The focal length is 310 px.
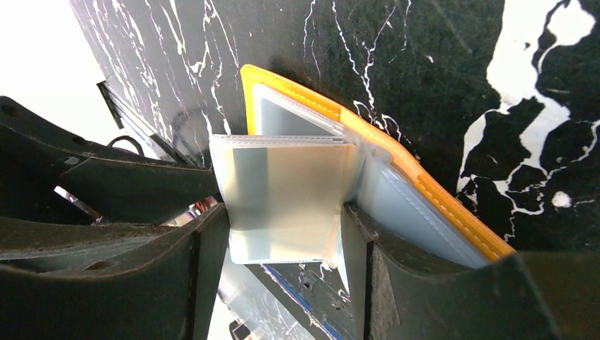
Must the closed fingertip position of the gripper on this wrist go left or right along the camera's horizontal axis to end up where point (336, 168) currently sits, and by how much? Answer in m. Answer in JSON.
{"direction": "right", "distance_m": 0.022}

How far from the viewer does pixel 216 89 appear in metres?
0.204

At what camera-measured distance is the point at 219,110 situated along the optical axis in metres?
0.217

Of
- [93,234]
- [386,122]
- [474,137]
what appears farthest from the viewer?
[93,234]

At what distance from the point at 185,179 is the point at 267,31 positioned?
97 millimetres

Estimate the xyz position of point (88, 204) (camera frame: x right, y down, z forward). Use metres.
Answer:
(-0.126, 0.019, 0.181)

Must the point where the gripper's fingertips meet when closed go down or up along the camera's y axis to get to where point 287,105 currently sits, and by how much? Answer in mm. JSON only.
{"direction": "up", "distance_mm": 47}

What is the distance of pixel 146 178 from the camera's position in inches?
7.00

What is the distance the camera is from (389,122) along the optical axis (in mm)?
110

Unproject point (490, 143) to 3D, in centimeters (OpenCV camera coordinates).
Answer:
(5.4, -0.8, 8.7)

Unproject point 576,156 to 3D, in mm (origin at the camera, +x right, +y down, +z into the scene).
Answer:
(66, -4, 73)

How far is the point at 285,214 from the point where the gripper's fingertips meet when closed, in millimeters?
12

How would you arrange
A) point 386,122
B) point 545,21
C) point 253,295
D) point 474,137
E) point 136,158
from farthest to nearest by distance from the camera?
point 253,295 → point 136,158 → point 386,122 → point 474,137 → point 545,21

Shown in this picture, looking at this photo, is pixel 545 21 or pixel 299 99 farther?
pixel 299 99

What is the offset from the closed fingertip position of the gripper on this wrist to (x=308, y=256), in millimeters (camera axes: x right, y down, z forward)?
(12, 25, 9)

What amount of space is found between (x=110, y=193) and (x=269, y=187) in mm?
112

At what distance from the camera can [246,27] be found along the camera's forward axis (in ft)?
0.482

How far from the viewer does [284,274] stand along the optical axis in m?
0.292

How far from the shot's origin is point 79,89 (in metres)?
0.538

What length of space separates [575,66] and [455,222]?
49 millimetres

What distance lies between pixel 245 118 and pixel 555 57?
155 millimetres

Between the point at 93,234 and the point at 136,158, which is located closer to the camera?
the point at 93,234

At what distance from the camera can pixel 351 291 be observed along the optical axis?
0.404 ft

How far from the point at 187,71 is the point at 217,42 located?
65 millimetres

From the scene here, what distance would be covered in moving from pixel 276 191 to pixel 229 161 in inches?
0.93

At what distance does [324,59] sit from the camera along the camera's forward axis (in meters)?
0.120

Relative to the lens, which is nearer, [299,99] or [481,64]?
[481,64]
